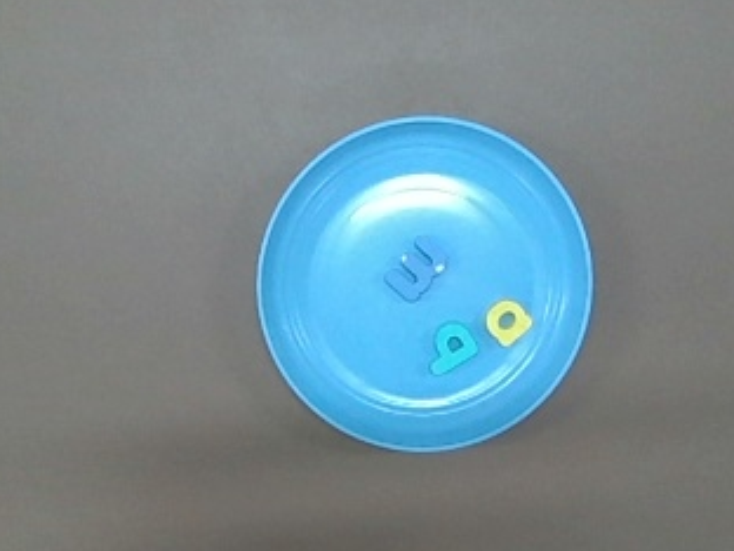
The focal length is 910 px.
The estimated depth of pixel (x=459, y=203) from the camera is 55.4 centimetres.
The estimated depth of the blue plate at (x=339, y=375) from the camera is 55.8 centimetres.
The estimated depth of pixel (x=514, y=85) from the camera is 56.1 centimetres.
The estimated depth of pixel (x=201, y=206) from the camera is 56.2 centimetres.
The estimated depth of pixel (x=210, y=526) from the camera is 57.4 centimetres.
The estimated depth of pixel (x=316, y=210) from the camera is 55.2 centimetres.
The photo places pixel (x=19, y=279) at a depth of 56.3 centimetres.
